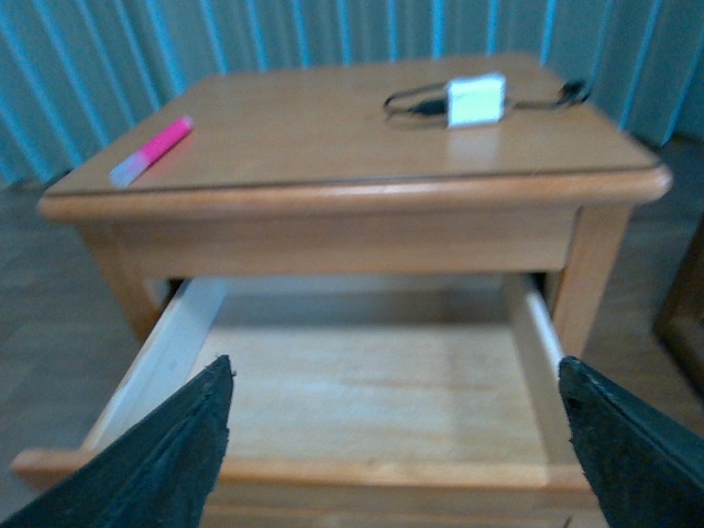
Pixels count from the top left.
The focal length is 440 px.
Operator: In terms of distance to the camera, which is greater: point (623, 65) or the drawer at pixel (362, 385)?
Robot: point (623, 65)
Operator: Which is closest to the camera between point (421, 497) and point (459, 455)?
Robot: point (421, 497)
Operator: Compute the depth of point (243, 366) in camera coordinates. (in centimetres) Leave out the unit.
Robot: 45.3
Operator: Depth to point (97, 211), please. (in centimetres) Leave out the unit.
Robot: 34.6
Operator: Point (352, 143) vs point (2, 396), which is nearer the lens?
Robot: point (352, 143)
